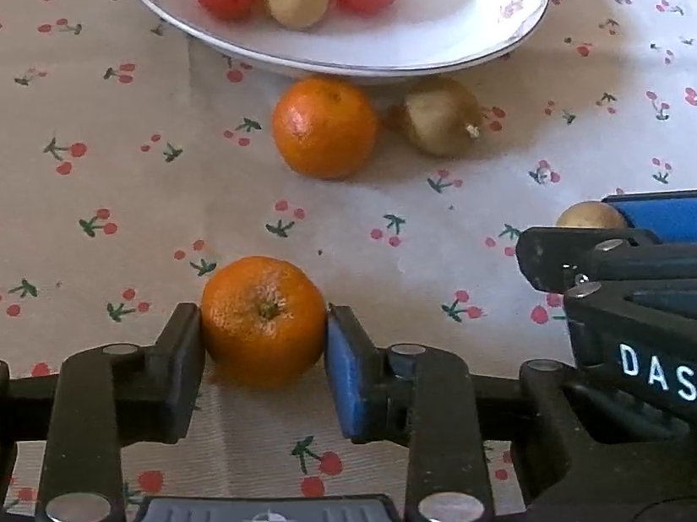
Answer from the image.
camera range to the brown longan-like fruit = 20.9 centimeters
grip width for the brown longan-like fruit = 2.8 centimeters
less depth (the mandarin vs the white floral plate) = the mandarin
